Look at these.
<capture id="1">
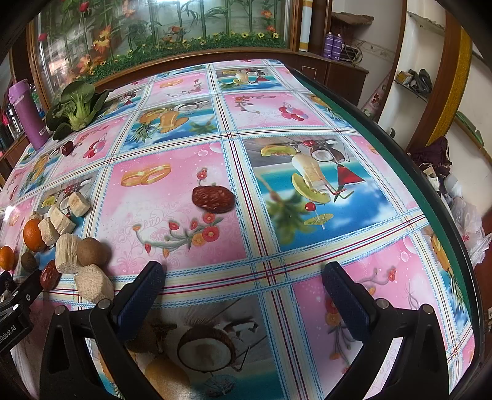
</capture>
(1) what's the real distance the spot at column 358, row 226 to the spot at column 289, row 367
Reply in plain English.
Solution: Straight-line distance, the spot at column 358, row 226 to the spot at column 289, row 367: 0.113 m.
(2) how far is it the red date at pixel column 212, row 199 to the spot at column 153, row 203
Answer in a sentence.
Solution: The Euclidean distance from the red date at pixel column 212, row 199 to the spot at column 153, row 203 measures 0.051 m.
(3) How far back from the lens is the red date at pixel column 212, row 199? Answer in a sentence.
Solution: Measured from the camera, the red date at pixel column 212, row 199 is 0.145 m away.
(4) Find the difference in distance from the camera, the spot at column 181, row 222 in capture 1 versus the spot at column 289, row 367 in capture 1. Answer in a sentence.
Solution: Depth-wise, the spot at column 181, row 222 in capture 1 exceeds the spot at column 289, row 367 in capture 1 by 0.057 m.
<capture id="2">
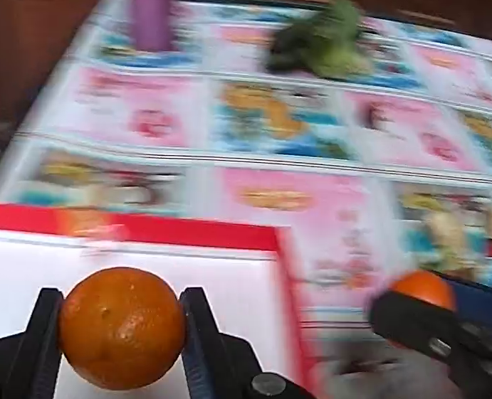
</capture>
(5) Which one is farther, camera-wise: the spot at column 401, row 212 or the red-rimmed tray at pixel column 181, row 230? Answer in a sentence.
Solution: In terms of distance to the camera, between the spot at column 401, row 212 and the red-rimmed tray at pixel column 181, row 230 the larger belongs to the spot at column 401, row 212.
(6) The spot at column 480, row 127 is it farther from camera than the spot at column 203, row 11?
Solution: nope
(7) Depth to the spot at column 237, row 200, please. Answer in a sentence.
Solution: Relative to the camera, the spot at column 237, row 200 sits at a depth of 0.326 m.
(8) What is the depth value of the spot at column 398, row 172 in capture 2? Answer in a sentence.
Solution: The distance from the camera to the spot at column 398, row 172 in capture 2 is 0.379 m.
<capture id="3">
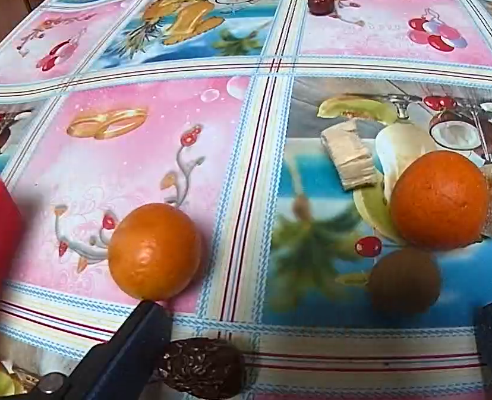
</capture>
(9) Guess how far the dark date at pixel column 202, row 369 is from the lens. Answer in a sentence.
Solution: Measured from the camera, the dark date at pixel column 202, row 369 is 0.095 m away.
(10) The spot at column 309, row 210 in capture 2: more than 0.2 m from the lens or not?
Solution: yep
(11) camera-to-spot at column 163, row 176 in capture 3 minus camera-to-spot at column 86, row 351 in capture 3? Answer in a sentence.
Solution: Subtracting the depth of the spot at column 86, row 351 in capture 3 from that of the spot at column 163, row 176 in capture 3 gives 0.041 m.
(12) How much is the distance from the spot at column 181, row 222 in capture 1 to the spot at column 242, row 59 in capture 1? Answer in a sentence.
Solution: The estimated distance from the spot at column 242, row 59 in capture 1 to the spot at column 181, row 222 in capture 1 is 1.200 m.
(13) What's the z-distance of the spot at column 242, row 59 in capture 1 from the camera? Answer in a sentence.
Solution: The spot at column 242, row 59 in capture 1 appears at a camera distance of 0.902 m.
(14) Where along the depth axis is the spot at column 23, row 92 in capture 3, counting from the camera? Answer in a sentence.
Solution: The estimated depth of the spot at column 23, row 92 in capture 3 from the camera is 0.234 m.
